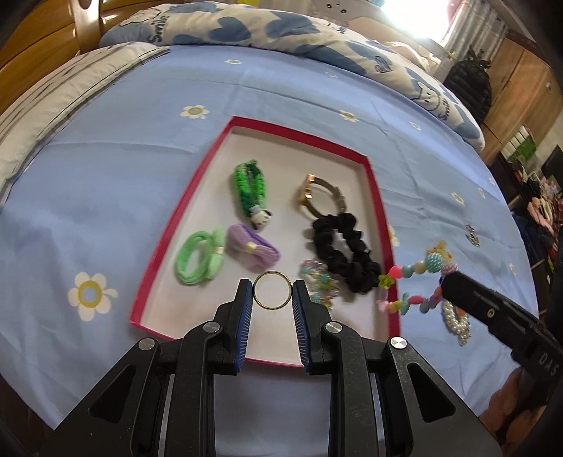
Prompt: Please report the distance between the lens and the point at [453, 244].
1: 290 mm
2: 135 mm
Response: 1

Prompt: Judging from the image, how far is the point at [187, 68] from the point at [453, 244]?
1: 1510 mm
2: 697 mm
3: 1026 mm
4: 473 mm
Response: 2

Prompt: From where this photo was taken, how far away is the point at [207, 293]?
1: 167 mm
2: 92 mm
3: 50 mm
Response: 1

